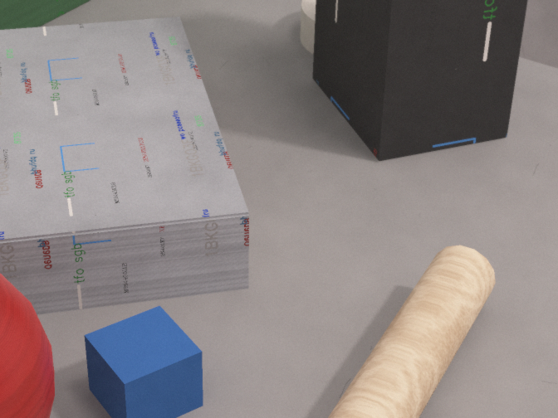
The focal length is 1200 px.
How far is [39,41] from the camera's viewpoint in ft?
1.809

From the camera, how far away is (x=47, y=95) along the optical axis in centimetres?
51.0

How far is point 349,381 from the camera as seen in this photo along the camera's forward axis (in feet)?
1.383

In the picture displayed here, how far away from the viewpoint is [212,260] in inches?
17.77

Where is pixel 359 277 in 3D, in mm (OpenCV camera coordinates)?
(31, 27, 470)

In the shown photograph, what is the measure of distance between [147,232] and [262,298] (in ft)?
0.174

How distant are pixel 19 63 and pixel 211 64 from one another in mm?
112

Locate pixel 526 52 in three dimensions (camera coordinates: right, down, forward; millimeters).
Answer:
(212, -134, 1024)

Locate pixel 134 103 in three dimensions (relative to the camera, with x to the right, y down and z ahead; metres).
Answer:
(-0.061, -0.044, 0.507)

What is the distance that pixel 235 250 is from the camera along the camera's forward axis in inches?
17.75

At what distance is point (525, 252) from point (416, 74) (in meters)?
0.092

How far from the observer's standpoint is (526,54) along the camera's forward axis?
1025mm

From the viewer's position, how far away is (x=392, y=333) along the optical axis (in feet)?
1.335

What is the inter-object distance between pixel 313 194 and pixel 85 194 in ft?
0.358

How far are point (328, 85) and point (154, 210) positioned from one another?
0.543 ft

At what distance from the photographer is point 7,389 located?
33.7 cm

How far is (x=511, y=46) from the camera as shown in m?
0.529
